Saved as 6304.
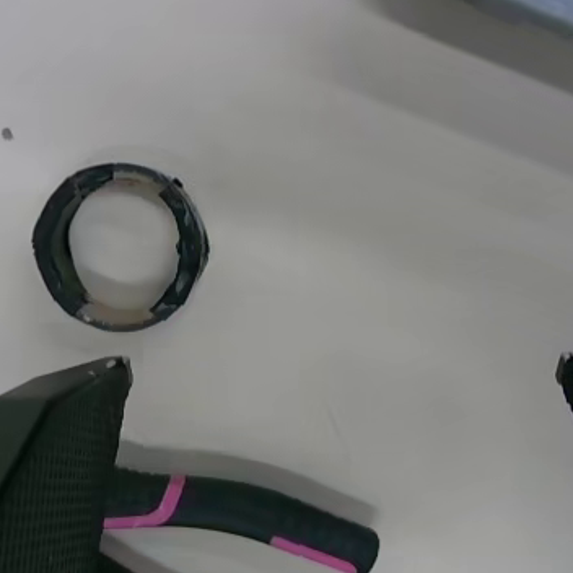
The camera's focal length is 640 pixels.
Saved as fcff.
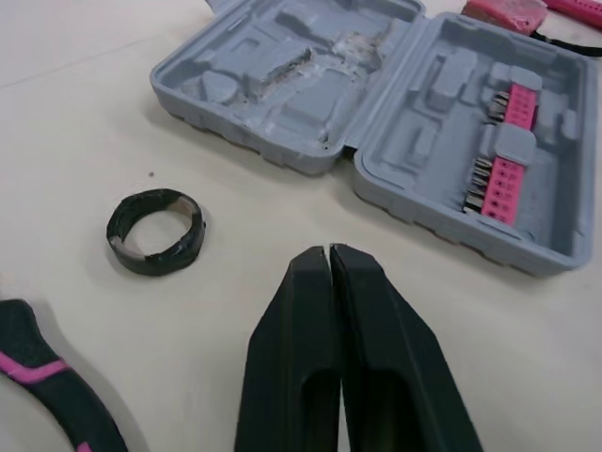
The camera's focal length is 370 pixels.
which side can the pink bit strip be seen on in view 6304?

left

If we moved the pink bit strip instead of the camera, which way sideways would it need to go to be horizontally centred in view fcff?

right

